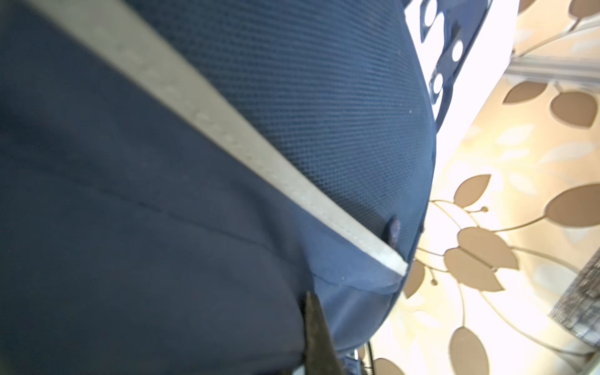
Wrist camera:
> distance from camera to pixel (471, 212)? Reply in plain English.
Pixel (471, 212) lies at roughly 58.0 centimeters from the camera.
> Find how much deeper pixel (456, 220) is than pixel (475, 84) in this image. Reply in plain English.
With pixel (475, 84) set to zero depth, pixel (456, 220) sits at 13.1 centimeters.
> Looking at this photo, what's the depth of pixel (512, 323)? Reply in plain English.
Measured from the camera, pixel (512, 323) is 48.6 centimeters away.
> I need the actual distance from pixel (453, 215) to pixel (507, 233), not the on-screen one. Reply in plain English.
The real-world distance between pixel (453, 215) and pixel (507, 233) is approximately 11.5 centimeters.
